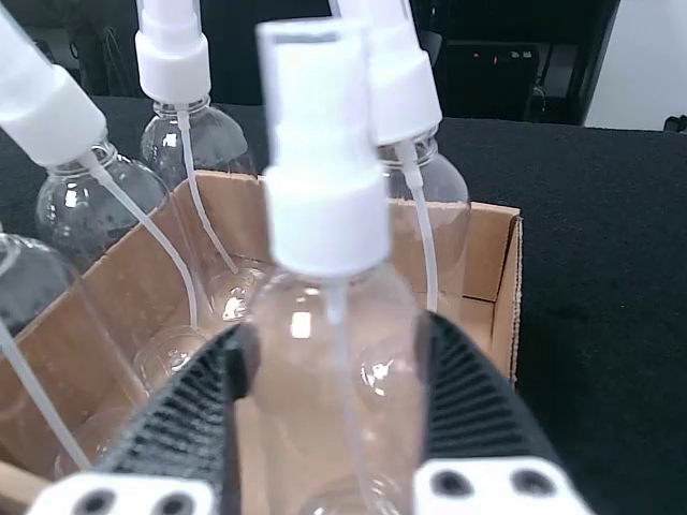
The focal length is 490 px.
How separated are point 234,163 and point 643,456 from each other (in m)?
0.179

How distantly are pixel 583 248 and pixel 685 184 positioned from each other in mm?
91

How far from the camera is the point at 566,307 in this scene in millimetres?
221

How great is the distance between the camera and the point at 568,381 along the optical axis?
192mm

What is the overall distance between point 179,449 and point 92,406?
11.1cm

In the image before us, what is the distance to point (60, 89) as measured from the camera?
0.394ft

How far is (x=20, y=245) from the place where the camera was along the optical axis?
4.86 inches

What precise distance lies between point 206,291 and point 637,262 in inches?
8.13

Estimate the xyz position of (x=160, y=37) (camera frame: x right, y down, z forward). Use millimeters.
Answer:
(-52, -63, 144)

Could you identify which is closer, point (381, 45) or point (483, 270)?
point (381, 45)

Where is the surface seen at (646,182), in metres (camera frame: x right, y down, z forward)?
(0.181, -0.041, 0.286)

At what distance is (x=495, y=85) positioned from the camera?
1.800 metres

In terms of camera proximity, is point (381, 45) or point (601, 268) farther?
point (601, 268)

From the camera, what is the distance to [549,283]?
0.232 metres

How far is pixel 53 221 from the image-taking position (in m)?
0.142

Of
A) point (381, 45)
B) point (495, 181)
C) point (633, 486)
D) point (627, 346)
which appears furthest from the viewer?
point (495, 181)

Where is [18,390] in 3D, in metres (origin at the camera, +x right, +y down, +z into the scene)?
(-0.090, 0.039, 0.138)

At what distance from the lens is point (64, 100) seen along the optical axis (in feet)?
0.399

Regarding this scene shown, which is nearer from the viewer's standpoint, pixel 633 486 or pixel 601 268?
pixel 633 486

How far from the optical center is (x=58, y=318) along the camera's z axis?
5.64 inches

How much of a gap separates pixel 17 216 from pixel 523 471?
12.35 inches

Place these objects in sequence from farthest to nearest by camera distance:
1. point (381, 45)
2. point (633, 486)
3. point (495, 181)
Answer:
point (495, 181) > point (633, 486) > point (381, 45)

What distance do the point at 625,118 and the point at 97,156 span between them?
2.008 metres
